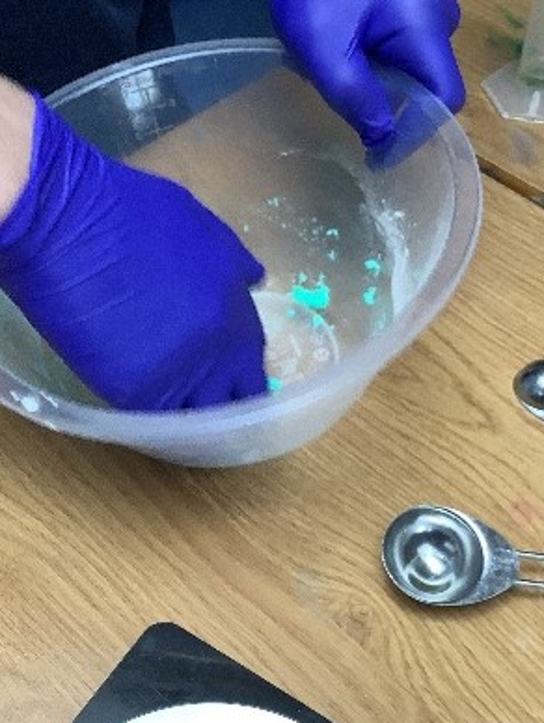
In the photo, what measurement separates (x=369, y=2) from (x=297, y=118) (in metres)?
0.09

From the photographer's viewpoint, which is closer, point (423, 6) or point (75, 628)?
point (75, 628)

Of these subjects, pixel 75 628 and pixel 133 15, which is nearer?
pixel 75 628

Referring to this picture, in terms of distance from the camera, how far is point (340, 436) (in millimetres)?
579

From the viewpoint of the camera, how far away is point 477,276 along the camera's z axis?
65 centimetres

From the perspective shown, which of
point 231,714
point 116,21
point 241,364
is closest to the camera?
point 231,714

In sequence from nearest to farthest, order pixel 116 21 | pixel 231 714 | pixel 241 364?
pixel 231 714 → pixel 241 364 → pixel 116 21

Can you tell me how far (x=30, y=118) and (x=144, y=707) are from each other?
0.29m

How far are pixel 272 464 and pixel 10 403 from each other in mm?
151

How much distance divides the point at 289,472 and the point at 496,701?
158 mm

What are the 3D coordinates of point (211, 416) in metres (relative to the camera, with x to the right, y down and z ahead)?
(-0.03, 0.02, 0.48)

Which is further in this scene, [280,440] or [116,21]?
[116,21]

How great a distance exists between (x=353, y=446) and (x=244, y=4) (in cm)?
139

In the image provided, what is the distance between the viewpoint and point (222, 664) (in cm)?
49

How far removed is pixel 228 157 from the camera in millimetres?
699

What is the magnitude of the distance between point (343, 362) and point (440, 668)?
5.9 inches

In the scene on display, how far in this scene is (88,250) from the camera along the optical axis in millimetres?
531

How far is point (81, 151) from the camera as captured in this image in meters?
0.54

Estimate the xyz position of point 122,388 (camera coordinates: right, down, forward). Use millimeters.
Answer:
(-78, 14, 547)

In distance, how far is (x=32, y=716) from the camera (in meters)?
0.48

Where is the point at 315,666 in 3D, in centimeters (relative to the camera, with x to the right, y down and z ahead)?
(2, 14, 49)

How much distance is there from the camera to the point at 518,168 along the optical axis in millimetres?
699

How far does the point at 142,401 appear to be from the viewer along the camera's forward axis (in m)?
0.55
